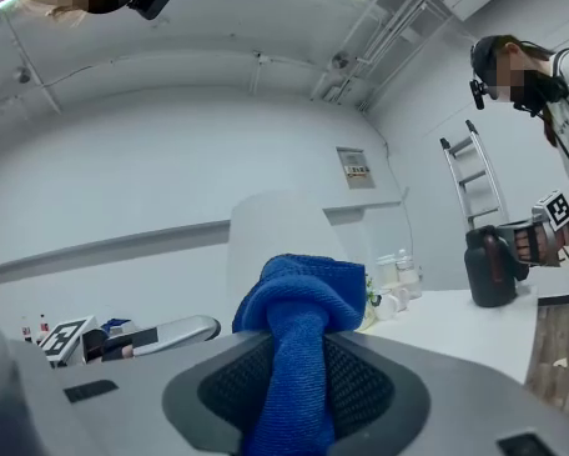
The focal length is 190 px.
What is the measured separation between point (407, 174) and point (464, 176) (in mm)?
748

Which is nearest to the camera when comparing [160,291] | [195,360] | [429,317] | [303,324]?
[195,360]

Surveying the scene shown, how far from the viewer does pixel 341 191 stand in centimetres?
200.0

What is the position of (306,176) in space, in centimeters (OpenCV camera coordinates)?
(22.2, -53.2, 191.5)

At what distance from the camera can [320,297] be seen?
0.311 ft

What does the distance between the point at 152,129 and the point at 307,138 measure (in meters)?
1.64

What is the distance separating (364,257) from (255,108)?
2.13m

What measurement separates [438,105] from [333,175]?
1.51 meters

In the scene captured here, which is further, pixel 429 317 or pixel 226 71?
pixel 226 71

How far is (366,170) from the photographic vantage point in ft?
7.28

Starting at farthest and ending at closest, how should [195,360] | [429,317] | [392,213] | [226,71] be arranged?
[392,213] > [226,71] > [429,317] > [195,360]

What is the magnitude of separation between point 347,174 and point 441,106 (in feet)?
4.51

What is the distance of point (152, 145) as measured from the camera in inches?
60.39

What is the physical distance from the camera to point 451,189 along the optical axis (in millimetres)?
1612

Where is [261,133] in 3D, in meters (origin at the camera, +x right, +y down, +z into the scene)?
(-0.251, -1.006, 1.901)

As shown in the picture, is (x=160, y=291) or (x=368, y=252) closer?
(x=160, y=291)

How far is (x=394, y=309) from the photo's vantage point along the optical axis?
0.52 m

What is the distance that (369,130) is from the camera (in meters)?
2.47

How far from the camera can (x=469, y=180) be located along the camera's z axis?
1.35 metres

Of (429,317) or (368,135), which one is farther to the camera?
(368,135)

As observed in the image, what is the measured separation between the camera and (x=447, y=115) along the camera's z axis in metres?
1.48

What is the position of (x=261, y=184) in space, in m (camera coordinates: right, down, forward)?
(-0.217, -0.409, 1.746)

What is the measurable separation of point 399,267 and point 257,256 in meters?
0.70
